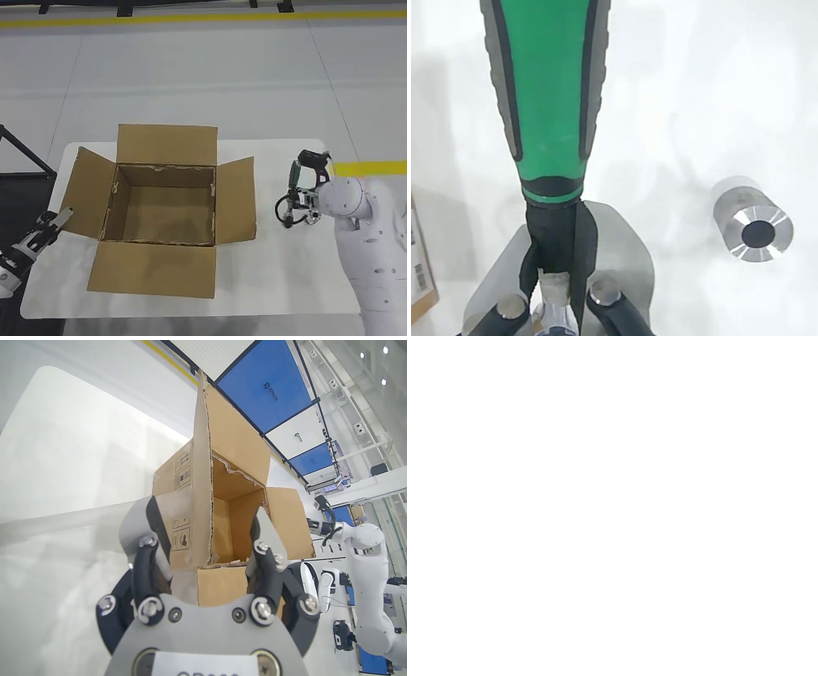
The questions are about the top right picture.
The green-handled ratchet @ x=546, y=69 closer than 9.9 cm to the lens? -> Yes.
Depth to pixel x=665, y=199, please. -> 25.3 cm.
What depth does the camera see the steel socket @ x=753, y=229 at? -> 19.8 cm.
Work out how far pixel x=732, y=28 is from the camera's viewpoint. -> 22.3 cm.
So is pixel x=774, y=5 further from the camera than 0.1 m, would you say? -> Yes.
